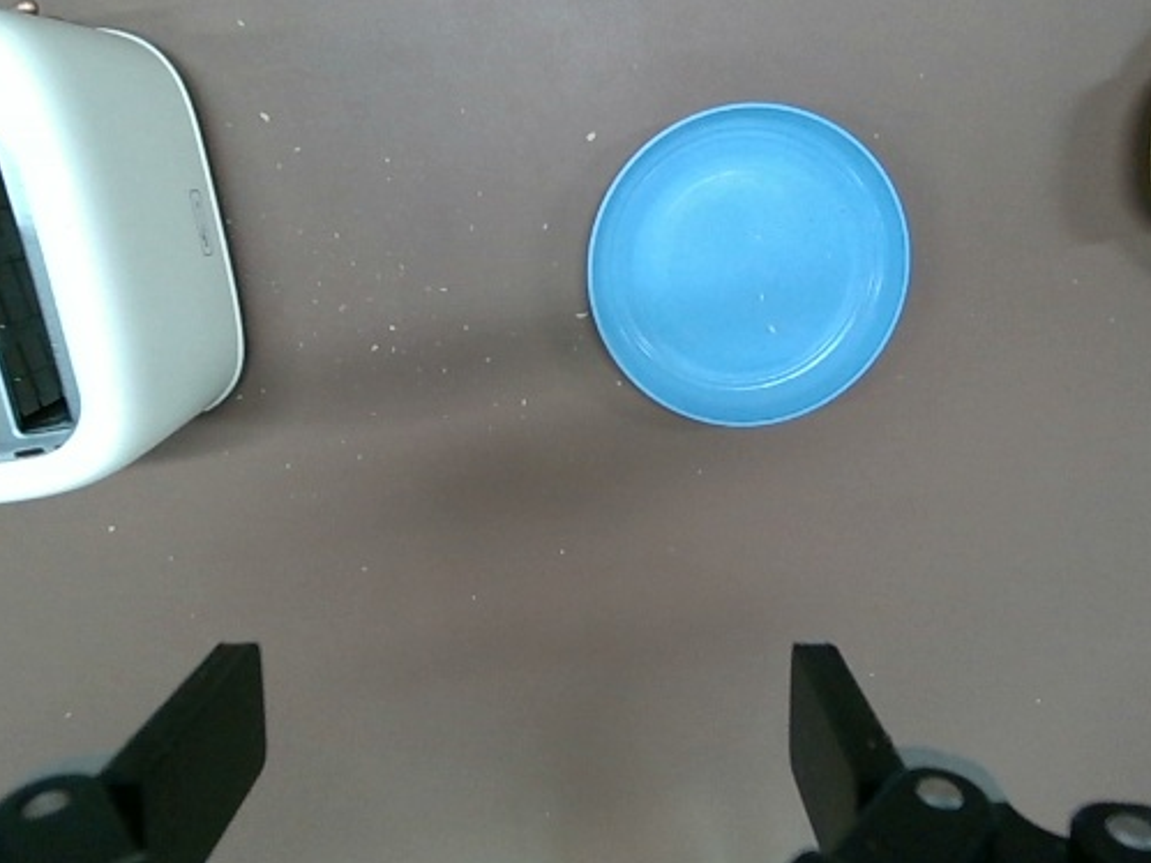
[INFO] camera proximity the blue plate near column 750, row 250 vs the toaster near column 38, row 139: toaster
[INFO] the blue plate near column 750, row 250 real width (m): 0.197
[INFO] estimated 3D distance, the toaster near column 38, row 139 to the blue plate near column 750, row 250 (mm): 384
